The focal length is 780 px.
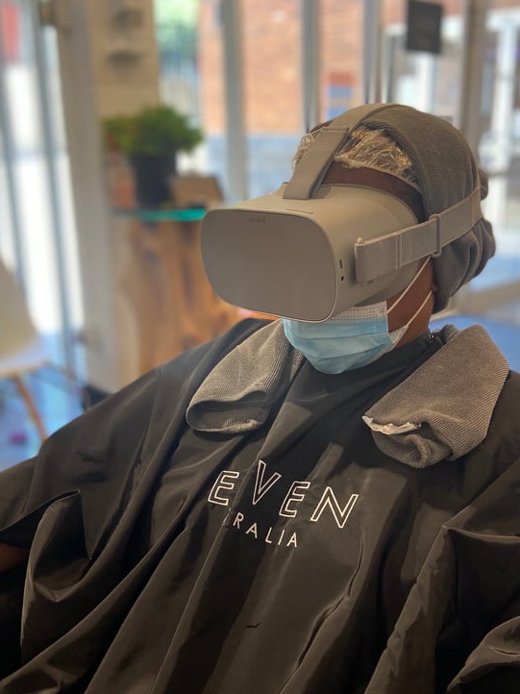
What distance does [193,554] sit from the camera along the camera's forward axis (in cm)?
107

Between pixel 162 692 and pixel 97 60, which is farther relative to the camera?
pixel 97 60

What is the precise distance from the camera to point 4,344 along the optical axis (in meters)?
3.12

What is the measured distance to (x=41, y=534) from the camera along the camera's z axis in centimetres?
116

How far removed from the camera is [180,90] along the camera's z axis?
355 centimetres

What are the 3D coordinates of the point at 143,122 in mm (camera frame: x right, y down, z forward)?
(-418, -809, 2819)

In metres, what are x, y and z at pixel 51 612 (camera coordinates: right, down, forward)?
(-0.29, 0.37, 1.09)

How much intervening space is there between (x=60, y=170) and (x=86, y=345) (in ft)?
2.88

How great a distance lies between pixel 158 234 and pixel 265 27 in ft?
4.78

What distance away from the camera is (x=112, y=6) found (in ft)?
9.48

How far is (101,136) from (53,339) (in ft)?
5.28

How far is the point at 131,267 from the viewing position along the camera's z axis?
297 cm

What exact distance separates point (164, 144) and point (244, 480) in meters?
2.01

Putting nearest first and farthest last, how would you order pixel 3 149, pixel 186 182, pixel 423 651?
pixel 423 651
pixel 186 182
pixel 3 149

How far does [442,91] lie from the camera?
4.54m

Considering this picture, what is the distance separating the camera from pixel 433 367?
1.03 m

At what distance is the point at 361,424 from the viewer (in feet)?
3.41

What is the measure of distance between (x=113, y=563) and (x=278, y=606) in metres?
0.27

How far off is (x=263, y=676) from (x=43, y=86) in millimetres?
3274

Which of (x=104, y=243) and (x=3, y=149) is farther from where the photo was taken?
(x=3, y=149)

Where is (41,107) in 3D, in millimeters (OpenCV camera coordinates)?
(-1026, -1130, 3700)

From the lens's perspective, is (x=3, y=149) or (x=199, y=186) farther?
(x=3, y=149)

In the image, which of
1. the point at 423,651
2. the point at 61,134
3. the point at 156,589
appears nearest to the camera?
the point at 423,651
